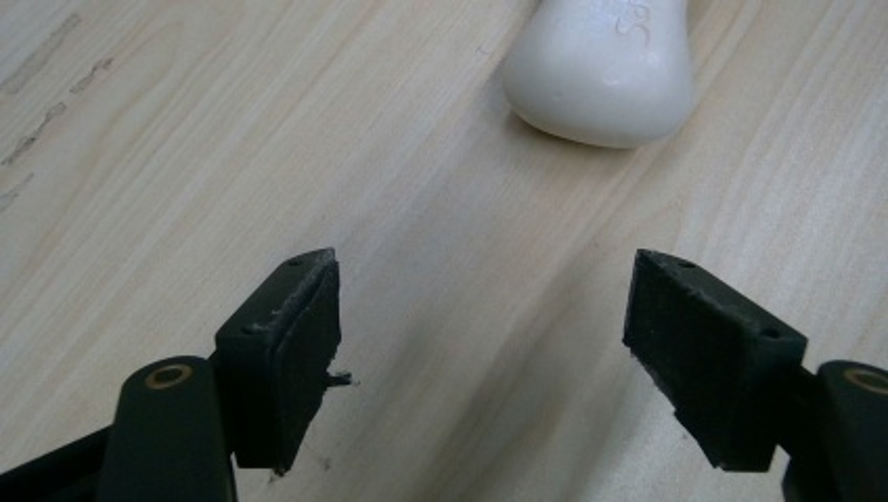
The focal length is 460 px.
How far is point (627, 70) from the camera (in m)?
0.12
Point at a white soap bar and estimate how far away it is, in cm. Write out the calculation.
Location: (595, 67)
Endpoints: (503, 74), (692, 74)
Size in pixels = 692 − 503 = 189 px
Physical size ≈ 5.0 cm
Distance from the camera = focal length × physical size ÷ size in pixels = 460 × 5.0 ÷ 189 = 12.2 cm
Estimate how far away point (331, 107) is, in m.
0.15
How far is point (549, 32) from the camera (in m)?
0.12
